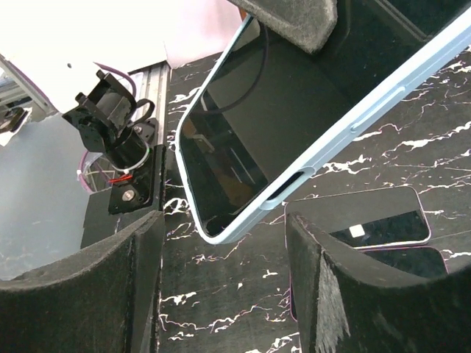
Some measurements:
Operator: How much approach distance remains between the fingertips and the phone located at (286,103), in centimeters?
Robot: 1.2 centimeters from the fingertips.
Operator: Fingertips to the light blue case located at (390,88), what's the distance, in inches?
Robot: Around 3.6 inches to the light blue case located at (390,88).
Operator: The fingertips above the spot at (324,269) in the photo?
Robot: Yes.
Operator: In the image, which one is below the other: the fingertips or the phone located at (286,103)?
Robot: The fingertips appear below the phone located at (286,103) in the image.
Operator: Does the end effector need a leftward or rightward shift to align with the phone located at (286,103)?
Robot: Right.
